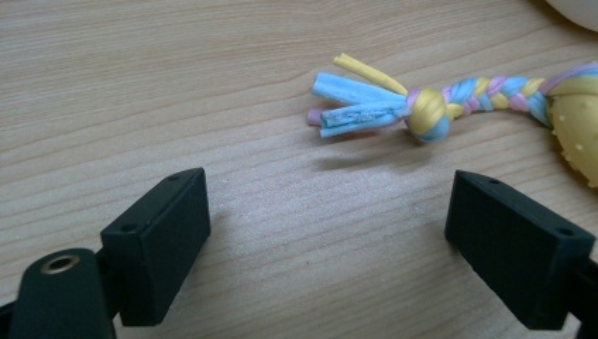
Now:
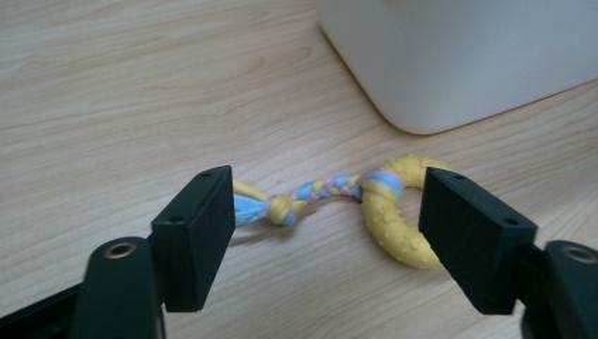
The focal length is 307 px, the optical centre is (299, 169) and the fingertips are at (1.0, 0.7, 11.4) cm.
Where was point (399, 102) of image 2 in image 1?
out of view
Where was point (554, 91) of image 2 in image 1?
out of view
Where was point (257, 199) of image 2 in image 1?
[391, 91]
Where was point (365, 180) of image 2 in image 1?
[564, 80]
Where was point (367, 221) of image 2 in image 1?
[571, 144]
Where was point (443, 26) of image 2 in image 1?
out of view
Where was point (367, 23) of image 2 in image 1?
out of view
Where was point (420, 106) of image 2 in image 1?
out of view
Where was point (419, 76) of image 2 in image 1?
out of view
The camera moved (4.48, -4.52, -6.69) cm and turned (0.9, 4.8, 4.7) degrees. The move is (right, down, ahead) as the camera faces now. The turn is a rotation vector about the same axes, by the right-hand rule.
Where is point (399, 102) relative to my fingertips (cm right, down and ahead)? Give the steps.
Same point in image 1: out of view, so can't triangulate
Depth by eye ≈ 20.1 cm
Right of the camera = (x - centre x) · depth / focal length = (399 - 299) · 20.1 / 307 = 6.5 cm
Down from the camera = (y - centre y) · depth / focal length = (102 - 169) · 20.1 / 307 = -4.4 cm
From the fingertips = (right, down, depth) - fingertips = (6.5, -4.4, 20.1) - (1.0, 0.7, 11.4) = (5.5, -5.1, 8.7) cm
Between the fingers? no
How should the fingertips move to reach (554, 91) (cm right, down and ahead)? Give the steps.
Same point in image 1: out of view, so can't triangulate
Depth by eye ≈ 24.4 cm
Right of the camera ≈ 20.6 cm
Down from the camera ≈ -6.3 cm
From the fingertips = (right, down, depth) - fingertips = (20.6, -6.3, 24.4) - (1.0, 0.7, 11.4) = (19.6, -7.0, 13.0) cm
Between the fingers? no
